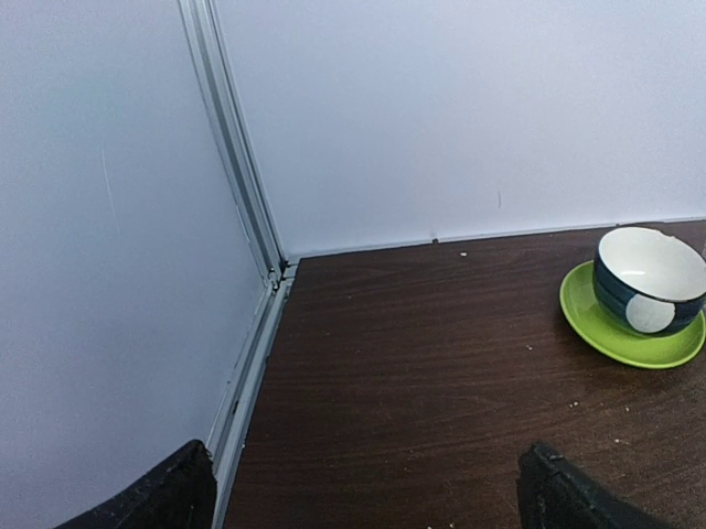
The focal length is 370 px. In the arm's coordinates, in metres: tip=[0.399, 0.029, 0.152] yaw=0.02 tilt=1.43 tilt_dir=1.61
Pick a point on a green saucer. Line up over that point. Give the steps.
Green saucer: at (618, 336)
Going straight down, the gripper lands: below the image
Error right in the image ≈ 0.198 m
Error up in the image ≈ 0.146 m
Image right, in the arm's axes = (cos(yaw), sin(yaw)) = (cos(0.02), sin(0.02)) = (1.000, 0.020)
Image up, in the arm's axes = (-sin(yaw), cos(yaw)) = (-0.020, 1.000)
Move = error right * image right + error up * image up = 0.198 * (1.000, 0.020) + 0.146 * (-0.020, 1.000) = (0.195, 0.150) m
Target = tip + move = (0.399, 0.029) + (0.195, 0.150) = (0.594, 0.179) m
Length of the move = sqrt(0.195^2 + 0.150^2) = 0.246 m
Lined up to begin with (within 0.02 m)? 0.246 >= 0.02, so no
